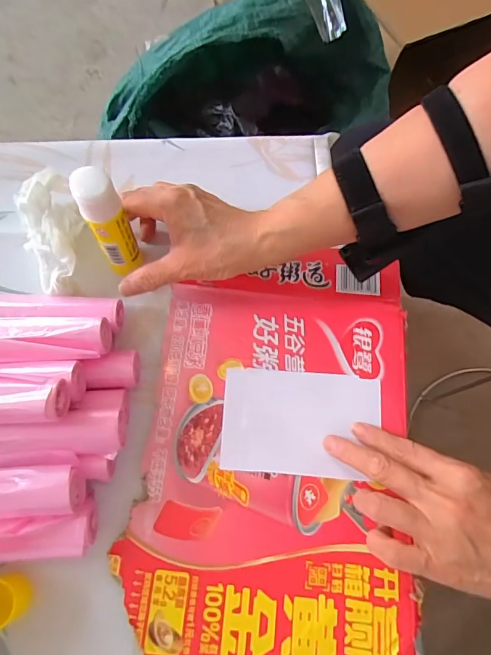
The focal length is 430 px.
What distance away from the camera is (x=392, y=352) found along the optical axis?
1.185 feet

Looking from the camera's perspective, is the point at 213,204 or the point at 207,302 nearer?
the point at 213,204

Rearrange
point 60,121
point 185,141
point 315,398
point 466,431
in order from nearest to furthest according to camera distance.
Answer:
1. point 315,398
2. point 185,141
3. point 466,431
4. point 60,121

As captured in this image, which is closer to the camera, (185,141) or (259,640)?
(259,640)

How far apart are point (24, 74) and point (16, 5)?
0.194m

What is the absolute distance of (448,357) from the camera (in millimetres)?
835

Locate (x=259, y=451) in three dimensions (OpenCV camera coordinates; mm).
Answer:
(10, 96, 329)

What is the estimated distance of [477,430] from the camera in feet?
2.612

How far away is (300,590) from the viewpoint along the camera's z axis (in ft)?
0.973

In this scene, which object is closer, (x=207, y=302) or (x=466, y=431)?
(x=207, y=302)

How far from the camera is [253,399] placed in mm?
342

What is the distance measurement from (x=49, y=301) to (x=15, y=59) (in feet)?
3.348

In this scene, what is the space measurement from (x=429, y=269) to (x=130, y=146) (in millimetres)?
321

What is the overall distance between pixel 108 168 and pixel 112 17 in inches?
37.39

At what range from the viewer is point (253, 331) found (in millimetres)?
362

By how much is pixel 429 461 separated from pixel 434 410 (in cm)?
57.1

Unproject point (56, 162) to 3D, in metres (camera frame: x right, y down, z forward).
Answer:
(-0.180, -0.157, 0.408)

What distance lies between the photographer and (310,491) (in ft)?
1.049

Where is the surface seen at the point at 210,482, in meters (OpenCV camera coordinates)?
(-0.026, 0.115, 0.316)

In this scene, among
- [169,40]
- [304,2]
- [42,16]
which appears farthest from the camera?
[42,16]

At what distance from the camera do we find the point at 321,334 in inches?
14.34

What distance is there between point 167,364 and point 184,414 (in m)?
0.044

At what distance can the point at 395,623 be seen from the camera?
29.1 centimetres
